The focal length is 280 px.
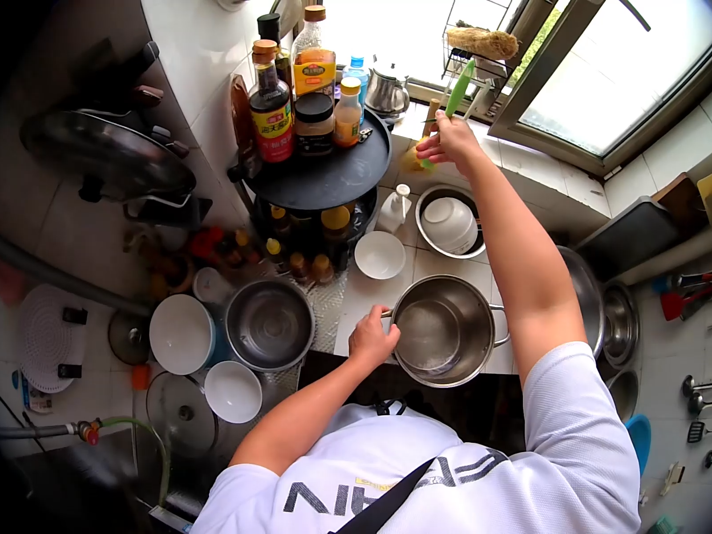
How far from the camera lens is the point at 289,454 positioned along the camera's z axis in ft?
1.02

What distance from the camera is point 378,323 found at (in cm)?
52.7

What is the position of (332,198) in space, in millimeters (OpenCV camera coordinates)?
(-41, -116, 459)

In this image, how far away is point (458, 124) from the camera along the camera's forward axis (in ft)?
1.24

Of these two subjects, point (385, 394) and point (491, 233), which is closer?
point (491, 233)

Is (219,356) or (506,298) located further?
(219,356)

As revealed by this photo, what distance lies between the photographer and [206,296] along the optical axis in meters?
0.59

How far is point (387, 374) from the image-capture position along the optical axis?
1294 millimetres

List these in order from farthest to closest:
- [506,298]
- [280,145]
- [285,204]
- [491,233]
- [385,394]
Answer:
[385,394] → [285,204] → [280,145] → [491,233] → [506,298]

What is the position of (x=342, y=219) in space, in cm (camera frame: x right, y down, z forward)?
(-3.0, -10.6, 60.8)

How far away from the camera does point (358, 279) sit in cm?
71.2

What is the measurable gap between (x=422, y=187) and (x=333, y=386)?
54.6cm

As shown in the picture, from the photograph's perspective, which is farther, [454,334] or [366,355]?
[454,334]

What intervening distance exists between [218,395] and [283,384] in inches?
6.91

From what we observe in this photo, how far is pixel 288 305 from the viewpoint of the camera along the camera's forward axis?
677mm

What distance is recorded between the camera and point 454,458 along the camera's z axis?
0.21 metres

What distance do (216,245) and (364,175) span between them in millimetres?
397

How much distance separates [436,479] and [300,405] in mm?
261

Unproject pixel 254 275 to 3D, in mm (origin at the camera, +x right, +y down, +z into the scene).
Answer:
(-288, 24, 738)

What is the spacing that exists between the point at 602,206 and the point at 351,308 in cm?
88.8

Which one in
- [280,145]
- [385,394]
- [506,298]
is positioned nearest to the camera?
[506,298]

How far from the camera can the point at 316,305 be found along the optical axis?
69.5 centimetres

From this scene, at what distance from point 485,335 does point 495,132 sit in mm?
533
